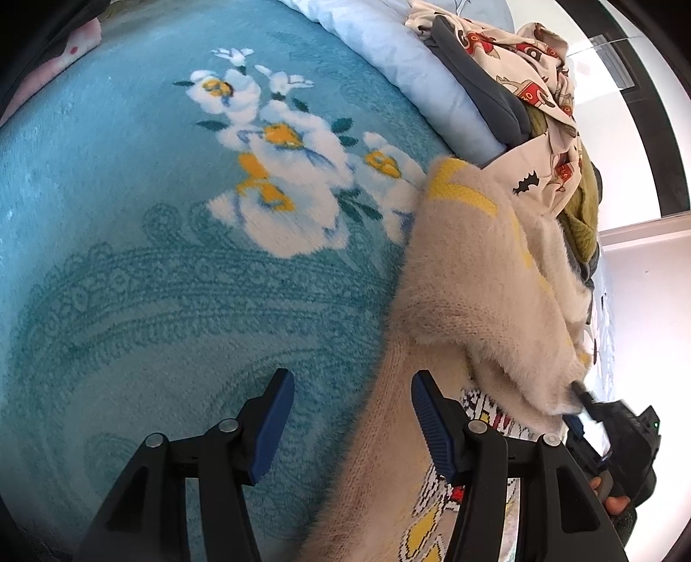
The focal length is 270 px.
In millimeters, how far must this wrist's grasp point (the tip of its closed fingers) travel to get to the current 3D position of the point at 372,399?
21

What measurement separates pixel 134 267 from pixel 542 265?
0.30 meters

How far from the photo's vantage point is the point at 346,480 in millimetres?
112

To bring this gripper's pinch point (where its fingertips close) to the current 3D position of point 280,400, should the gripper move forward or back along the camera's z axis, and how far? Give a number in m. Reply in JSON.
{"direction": "back", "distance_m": 0.040}

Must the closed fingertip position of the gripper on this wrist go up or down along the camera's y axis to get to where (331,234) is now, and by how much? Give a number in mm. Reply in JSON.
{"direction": "up", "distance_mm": 74}

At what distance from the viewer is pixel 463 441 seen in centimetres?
6.7

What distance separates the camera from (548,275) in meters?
0.20

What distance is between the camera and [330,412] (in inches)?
4.85

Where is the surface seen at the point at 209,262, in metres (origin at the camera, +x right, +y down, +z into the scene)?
(-0.066, -0.019, 0.112)

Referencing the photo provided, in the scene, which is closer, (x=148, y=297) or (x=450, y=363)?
(x=148, y=297)

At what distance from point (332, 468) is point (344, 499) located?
0.72 inches

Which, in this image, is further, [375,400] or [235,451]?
[375,400]

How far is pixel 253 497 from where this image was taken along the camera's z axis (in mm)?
93

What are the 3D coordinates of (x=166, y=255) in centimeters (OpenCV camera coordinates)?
(-8.6, -2.1, 10.2)

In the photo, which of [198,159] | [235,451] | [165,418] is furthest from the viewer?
[198,159]

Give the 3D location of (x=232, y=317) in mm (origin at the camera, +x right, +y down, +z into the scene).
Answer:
(-53, 7, 112)

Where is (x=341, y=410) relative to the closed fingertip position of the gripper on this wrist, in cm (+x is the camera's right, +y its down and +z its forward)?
(-0.4, 2.1, -0.5)

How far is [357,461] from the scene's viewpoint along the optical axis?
117mm

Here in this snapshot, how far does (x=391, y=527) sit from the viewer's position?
0.11 m

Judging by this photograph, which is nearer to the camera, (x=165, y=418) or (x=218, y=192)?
(x=165, y=418)

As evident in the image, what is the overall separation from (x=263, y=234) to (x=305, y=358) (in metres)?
0.07

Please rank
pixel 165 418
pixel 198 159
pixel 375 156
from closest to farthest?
pixel 165 418, pixel 198 159, pixel 375 156

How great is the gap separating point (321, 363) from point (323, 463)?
0.169ft

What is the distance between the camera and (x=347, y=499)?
106mm

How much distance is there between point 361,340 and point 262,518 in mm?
109

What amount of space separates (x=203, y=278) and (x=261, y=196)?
0.06m

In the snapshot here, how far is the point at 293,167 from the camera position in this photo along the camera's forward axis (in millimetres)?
152
